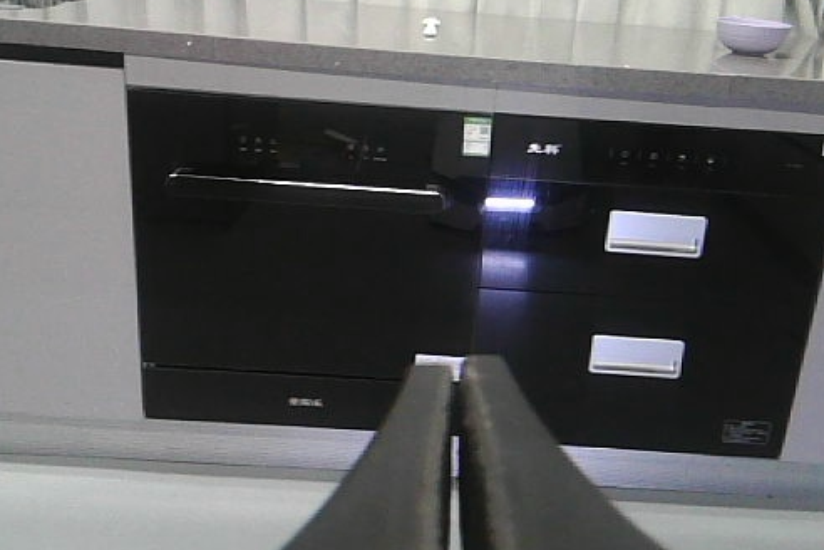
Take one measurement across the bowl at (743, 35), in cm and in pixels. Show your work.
True size ≈ 11.3 cm
Edges: (718, 33), (784, 40)
Apparent size = √((784 − 718)² + (40 − 33)²) = 66 px
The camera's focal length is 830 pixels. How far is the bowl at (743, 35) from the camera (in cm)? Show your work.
Distance = focal length × true size / apparent size = 830 × 11.3 / 66 = 142.1 cm
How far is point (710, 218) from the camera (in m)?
1.403
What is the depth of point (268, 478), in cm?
156.1
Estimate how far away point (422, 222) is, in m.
1.397
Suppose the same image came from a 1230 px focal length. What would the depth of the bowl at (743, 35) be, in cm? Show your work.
Distance = focal length × true size / apparent size = 1230 × 11.3 / 66 = 210.6 cm
